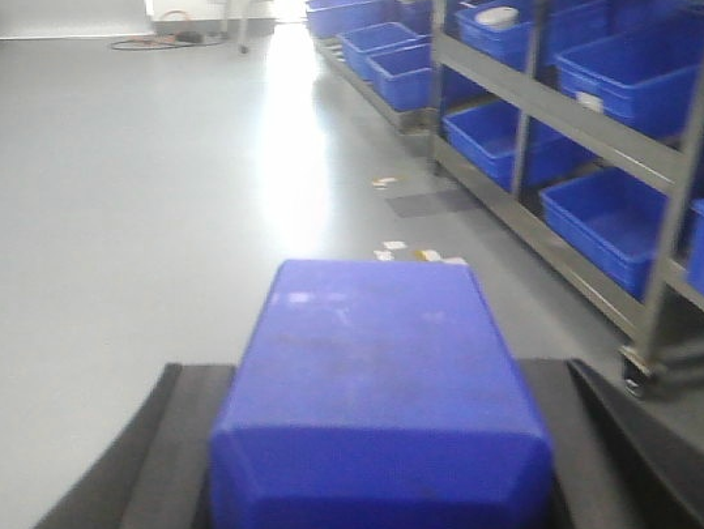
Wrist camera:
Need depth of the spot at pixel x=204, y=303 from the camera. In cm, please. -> 187 cm
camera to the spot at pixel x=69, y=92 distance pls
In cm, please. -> 360 cm
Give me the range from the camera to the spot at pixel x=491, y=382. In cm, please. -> 9 cm
